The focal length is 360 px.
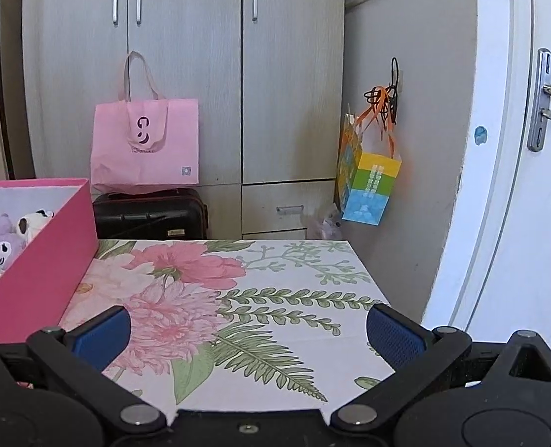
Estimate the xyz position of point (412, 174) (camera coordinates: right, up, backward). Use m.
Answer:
(0.329, 0.117, -0.837)

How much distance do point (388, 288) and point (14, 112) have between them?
4.624 feet

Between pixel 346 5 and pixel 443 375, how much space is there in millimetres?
1357

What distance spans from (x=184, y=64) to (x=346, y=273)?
85.2 centimetres

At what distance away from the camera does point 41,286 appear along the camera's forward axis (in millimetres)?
311

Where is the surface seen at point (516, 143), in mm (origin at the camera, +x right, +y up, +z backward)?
(503, 164, -632)

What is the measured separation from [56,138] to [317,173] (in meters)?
0.901

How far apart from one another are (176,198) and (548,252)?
1.036 m

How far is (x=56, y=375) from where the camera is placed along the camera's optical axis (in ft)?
0.206

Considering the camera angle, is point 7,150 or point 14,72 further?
point 14,72

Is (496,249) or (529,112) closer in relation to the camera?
(529,112)

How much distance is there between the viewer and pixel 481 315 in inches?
31.77

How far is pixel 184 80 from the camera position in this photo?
1.045 meters

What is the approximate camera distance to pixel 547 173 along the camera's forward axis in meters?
0.663

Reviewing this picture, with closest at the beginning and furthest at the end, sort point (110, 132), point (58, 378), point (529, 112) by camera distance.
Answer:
1. point (58, 378)
2. point (529, 112)
3. point (110, 132)

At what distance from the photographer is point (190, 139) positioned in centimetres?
100.3

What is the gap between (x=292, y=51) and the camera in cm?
109.5

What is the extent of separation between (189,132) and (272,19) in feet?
1.497

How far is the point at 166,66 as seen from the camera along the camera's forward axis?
39.79 inches

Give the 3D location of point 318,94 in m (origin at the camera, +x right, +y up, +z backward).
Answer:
(0.150, 0.431, -1.181)

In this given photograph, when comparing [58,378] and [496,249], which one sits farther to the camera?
[496,249]

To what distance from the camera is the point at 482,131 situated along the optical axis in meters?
0.621

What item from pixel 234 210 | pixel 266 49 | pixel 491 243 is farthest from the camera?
pixel 234 210
